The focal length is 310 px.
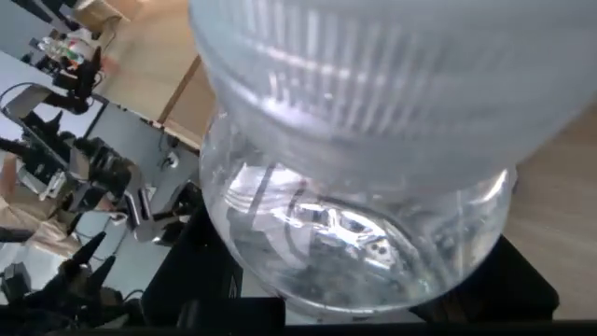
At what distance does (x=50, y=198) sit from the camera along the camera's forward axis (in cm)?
202.3

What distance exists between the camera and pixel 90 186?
52.49 inches

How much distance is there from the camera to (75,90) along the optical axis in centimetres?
108.6

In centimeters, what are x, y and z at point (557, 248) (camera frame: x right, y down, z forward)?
(35.2, 10.9, 41.2)

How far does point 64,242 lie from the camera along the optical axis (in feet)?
7.130

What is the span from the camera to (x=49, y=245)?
2142 mm

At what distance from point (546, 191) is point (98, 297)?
0.757 meters

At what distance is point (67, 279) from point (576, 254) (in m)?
0.790

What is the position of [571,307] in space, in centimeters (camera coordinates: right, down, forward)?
(34.2, 17.4, 38.2)

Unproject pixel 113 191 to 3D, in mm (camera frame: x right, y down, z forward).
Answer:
(-771, 97, 1267)

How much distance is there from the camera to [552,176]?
0.446 metres

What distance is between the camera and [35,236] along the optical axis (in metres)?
2.076

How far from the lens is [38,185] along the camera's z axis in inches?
59.21

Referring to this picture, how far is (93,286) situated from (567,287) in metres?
0.744

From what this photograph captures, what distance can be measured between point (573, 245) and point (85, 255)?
81.0 centimetres

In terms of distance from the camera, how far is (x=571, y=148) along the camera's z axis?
0.445 m
